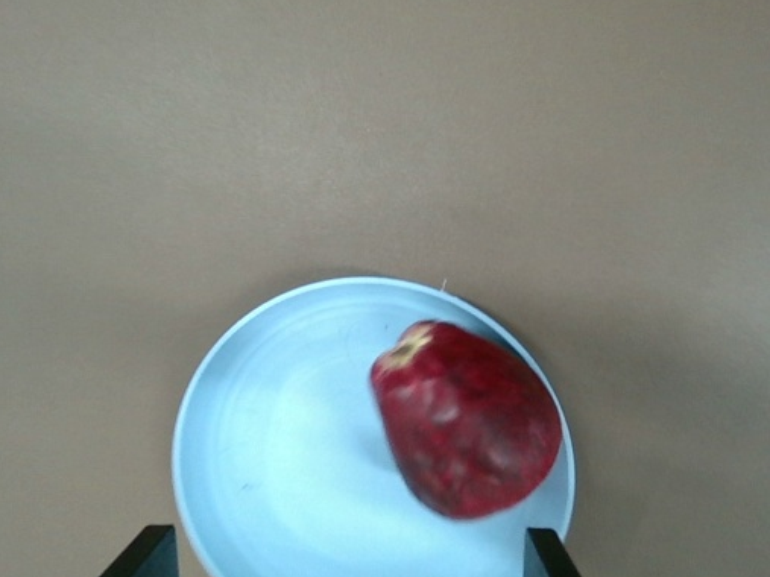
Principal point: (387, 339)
Q1. quick one: x, y, z of the apple from the camera in cm? axes x forward, y right, z up.
A1. (21.4, 3.0, -3.0)

